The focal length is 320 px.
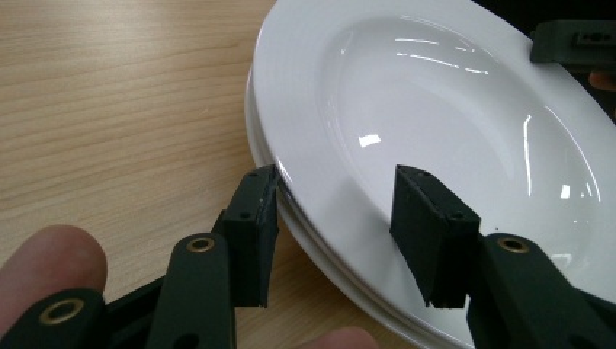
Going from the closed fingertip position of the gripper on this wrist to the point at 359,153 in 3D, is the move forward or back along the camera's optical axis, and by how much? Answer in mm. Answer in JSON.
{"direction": "forward", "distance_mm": 42}

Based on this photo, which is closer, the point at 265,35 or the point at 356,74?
the point at 265,35

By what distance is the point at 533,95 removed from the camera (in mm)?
189

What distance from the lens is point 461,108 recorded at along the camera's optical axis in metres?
0.195

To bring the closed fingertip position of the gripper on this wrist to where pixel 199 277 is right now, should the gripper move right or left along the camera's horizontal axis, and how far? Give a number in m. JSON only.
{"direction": "left", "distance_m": 0.030}

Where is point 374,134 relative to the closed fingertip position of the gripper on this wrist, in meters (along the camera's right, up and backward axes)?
(0.025, 0.029, -0.053)

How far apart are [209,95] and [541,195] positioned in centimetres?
19.2

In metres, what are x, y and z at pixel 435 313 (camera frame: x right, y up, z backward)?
(0.035, -0.038, -0.087)

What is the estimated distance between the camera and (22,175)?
0.120 metres

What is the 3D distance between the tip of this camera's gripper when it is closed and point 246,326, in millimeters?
60

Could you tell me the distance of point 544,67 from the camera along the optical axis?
7.71 inches

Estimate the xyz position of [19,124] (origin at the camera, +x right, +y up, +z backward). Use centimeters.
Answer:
(-12.0, 2.1, -13.1)

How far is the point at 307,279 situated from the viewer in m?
0.136

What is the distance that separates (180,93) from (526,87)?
0.202m

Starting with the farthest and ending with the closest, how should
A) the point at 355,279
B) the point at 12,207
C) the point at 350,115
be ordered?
the point at 350,115, the point at 12,207, the point at 355,279

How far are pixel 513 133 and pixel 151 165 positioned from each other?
0.669ft

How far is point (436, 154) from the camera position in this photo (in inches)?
7.02

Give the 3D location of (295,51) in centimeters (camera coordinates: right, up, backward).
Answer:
(-0.5, 5.2, -13.3)

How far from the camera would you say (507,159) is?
0.622 ft

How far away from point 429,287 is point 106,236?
114mm

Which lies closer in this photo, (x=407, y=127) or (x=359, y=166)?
(x=359, y=166)

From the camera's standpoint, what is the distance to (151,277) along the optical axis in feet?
0.383

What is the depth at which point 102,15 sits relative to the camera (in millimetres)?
180

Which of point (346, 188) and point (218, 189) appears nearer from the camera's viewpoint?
point (346, 188)

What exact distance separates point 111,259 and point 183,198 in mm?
36

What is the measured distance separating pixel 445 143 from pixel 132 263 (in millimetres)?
168

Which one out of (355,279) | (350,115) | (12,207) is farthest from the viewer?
(350,115)
